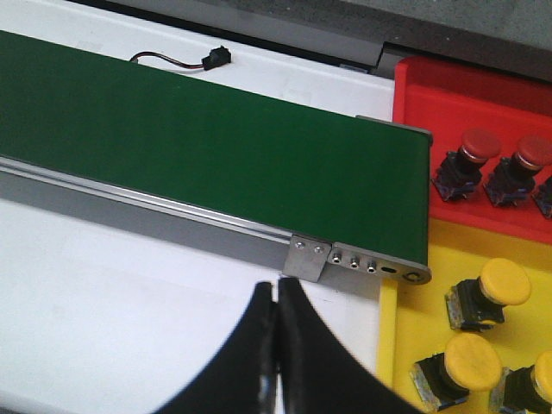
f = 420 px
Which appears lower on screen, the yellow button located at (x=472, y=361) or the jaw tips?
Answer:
The yellow button located at (x=472, y=361)
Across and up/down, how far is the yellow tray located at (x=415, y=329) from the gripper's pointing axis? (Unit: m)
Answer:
0.123 right, then 0.171 down
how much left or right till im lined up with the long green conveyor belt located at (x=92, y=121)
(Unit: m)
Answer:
0.167 left
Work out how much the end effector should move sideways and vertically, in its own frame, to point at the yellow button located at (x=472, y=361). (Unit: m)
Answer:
0.133 right, then 0.136 down
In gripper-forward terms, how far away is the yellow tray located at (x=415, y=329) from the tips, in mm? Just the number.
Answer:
211
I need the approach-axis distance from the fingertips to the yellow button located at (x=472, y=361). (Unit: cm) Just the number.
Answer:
13.2
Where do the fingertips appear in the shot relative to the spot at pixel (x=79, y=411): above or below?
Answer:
Above
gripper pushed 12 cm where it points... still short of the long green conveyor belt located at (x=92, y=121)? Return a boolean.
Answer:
True
